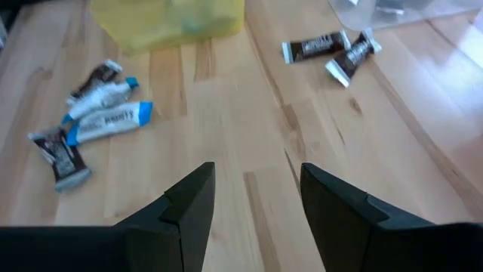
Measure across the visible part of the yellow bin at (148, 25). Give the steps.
Physical size ~ 17.3 cm
Edge pixels: (101, 26), (241, 26)
Apparent size = 241 - 101 = 140 px
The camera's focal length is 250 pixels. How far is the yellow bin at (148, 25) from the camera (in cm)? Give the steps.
Depth = focal length * physical size / apparent size = 250 * 17.3 / 140 = 30.9 cm
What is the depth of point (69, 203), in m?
0.229
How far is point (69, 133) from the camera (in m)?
0.260
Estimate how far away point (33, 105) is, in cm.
30.4
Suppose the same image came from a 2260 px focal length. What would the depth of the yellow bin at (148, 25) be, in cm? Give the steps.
Depth = focal length * physical size / apparent size = 2260 * 17.3 / 140 = 279.3 cm
